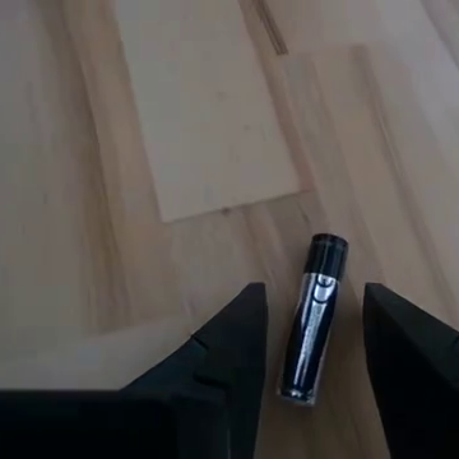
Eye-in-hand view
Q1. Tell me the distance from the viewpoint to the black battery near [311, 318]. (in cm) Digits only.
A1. 10.5

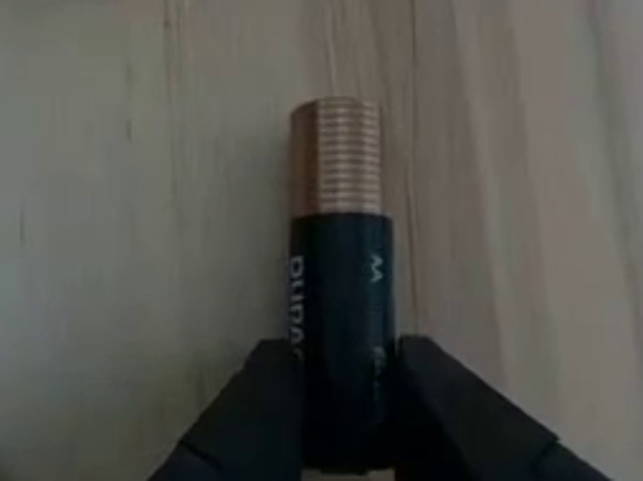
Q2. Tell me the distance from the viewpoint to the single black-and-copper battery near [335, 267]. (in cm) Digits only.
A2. 10.4

